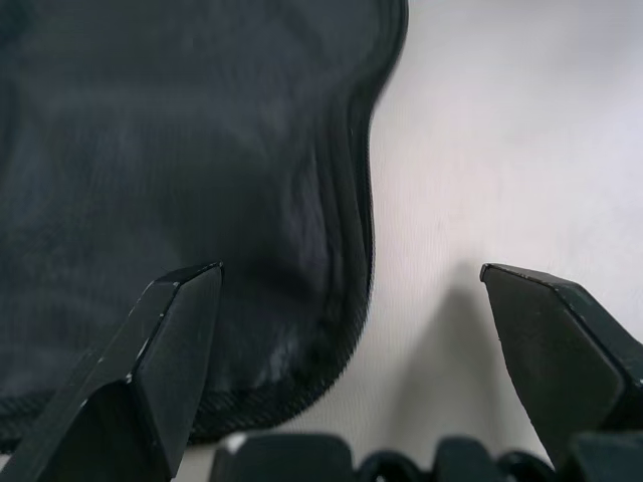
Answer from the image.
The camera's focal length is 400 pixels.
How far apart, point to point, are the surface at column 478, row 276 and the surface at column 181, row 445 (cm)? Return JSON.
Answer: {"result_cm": 8.6}
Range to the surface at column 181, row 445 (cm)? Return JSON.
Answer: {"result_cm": 7.1}
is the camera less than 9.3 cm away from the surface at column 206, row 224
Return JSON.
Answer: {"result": false}
